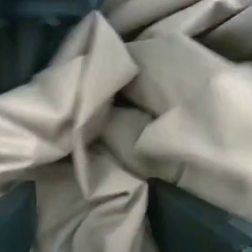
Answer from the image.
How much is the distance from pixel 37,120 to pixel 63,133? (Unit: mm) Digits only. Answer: 10
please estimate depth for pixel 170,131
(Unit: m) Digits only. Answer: 0.103
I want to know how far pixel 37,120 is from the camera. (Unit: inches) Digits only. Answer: 3.9
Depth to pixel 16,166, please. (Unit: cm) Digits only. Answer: 9.5
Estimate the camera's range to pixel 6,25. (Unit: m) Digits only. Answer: 0.106
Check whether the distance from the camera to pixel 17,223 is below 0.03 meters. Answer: No.
